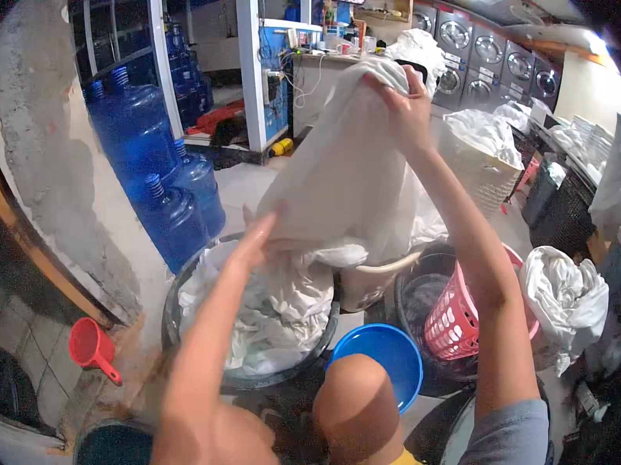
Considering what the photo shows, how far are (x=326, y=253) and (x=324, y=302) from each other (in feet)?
0.689

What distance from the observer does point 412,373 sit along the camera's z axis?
21.44 inches

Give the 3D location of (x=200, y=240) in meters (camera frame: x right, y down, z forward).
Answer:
(-0.408, 0.026, 0.823)

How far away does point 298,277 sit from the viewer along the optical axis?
1.868ft

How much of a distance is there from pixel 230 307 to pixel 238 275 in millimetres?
50

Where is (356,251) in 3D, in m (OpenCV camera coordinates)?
(0.100, 0.040, 0.507)

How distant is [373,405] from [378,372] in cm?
5.5

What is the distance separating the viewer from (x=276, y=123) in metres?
1.489

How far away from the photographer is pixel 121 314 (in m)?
0.514

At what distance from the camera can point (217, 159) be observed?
1.523m

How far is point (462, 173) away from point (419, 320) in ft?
1.925

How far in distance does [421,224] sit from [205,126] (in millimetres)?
1838

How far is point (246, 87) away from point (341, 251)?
3.832 feet

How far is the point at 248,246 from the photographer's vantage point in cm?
37.4

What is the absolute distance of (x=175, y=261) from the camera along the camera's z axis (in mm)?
749

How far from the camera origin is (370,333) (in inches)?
22.74

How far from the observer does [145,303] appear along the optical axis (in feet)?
1.982

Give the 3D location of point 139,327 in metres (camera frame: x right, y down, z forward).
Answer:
(-0.551, 0.307, 0.584)
